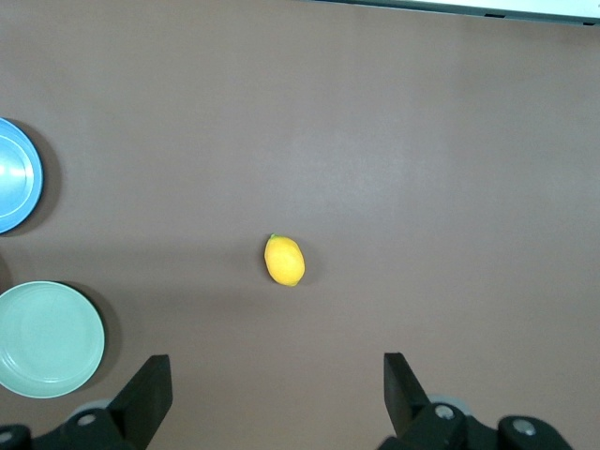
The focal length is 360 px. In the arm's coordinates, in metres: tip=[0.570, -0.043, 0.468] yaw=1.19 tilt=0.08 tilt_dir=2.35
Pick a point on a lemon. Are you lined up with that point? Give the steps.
Lemon: at (283, 260)
Spot straight below the gripper: (285, 252)
Error right in the picture ≈ -0.002 m
Error up in the picture ≈ -0.013 m
Picture right, in the arm's axes = (cos(yaw), sin(yaw)) = (cos(1.19), sin(1.19)) = (0.372, 0.928)
Picture up, in the arm's axes = (-sin(yaw), cos(yaw)) = (-0.928, 0.372)
Move = error right · picture right + error up · picture up = -0.002 · (0.372, 0.928) + (-0.013) · (-0.928, 0.372) = (0.011, -0.007) m
Target = tip + move = (0.570, -0.043) + (0.011, -0.007) = (0.581, -0.050) m
Distance to move = √(0.011² + (-0.007)²) = 0.013 m
Lined up (within 0.02 m)? 0.013 < 0.02, so yes
